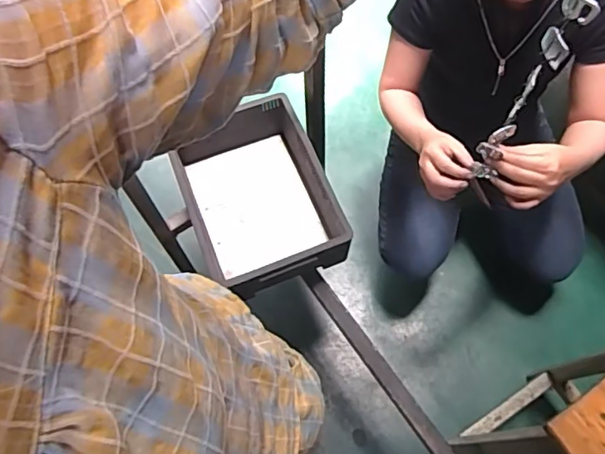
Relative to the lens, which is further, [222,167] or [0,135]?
[222,167]

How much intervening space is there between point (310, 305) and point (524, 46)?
0.752 metres

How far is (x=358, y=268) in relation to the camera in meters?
1.347

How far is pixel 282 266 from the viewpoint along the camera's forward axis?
2.972 feet

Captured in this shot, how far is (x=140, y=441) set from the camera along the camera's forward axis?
24.8 centimetres

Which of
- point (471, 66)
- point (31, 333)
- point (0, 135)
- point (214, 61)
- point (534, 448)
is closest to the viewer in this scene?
point (0, 135)

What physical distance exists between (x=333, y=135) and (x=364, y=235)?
318 mm

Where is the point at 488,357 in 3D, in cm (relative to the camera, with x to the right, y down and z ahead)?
(44.7, 31.3, 126.7)

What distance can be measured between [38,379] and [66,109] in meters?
0.097

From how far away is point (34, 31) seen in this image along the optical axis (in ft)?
0.597

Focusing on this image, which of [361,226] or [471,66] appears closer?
[471,66]

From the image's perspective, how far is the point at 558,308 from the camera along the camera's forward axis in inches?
51.42

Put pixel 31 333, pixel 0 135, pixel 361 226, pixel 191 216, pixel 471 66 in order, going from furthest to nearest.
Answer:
pixel 361 226
pixel 191 216
pixel 471 66
pixel 31 333
pixel 0 135

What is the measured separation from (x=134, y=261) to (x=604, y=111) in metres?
0.863

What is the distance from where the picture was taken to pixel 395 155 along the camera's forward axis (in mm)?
1198

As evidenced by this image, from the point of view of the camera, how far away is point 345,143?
1.518 m

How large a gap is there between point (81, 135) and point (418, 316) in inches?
47.10

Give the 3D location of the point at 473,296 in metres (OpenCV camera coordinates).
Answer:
(0.438, 0.176, 1.345)

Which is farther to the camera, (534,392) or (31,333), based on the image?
(534,392)

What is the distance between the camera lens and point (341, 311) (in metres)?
0.980

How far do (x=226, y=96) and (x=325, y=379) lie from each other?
41.65 inches

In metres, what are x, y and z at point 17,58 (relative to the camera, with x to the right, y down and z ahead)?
(-0.092, -0.055, 0.177)

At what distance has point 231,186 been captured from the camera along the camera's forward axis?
108.4cm
